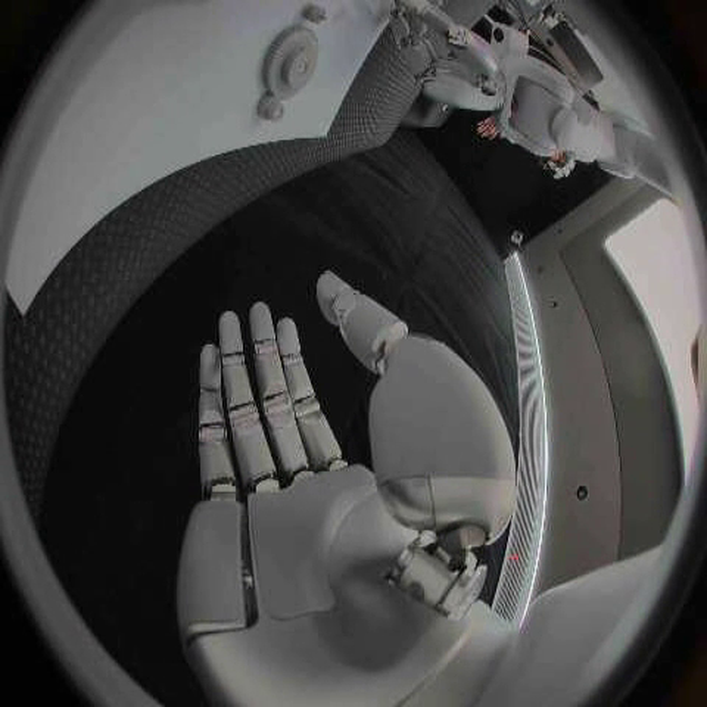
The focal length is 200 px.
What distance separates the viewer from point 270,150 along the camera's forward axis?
0.189 metres

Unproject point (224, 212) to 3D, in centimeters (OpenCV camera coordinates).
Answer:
(-15.3, -13.9, 19.5)

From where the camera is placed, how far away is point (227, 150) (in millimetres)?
132

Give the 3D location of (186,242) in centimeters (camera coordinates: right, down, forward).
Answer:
(-18.1, -9.9, 16.5)

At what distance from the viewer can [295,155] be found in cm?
23.8

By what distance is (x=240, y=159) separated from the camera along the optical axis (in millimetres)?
160

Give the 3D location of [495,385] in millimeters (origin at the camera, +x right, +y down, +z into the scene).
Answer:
(1086, 194, 1207)

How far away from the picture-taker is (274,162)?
0.214 m

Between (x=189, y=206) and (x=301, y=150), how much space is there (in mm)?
190

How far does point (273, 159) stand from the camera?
207mm

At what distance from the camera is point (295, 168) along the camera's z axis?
26.6 cm

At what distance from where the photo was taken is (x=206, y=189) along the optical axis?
0.146 m

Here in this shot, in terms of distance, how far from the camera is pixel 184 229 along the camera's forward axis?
15.2cm
